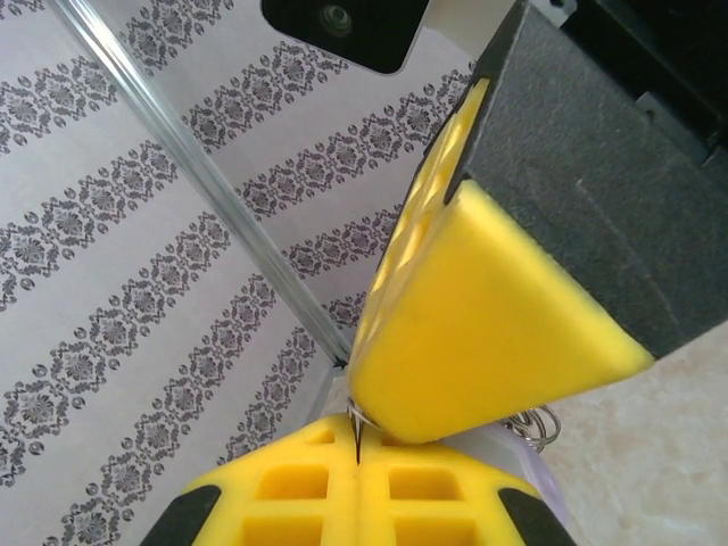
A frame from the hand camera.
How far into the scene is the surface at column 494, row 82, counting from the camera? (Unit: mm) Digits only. 64
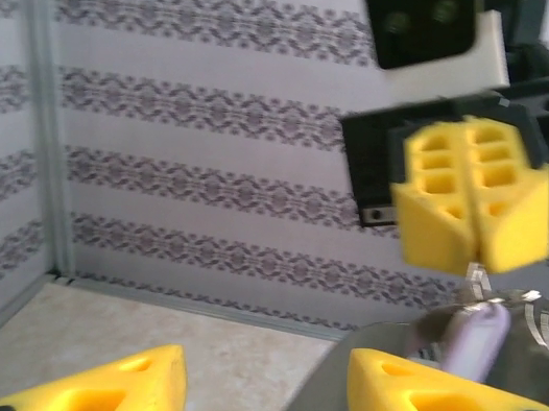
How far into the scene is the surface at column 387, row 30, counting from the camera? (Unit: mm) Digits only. 174
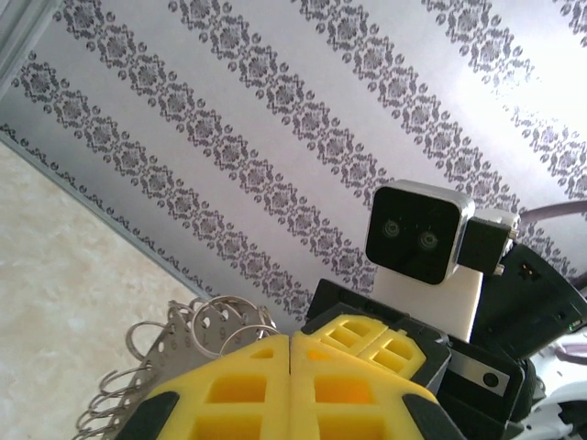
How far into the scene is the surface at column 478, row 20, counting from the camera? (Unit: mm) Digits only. 532
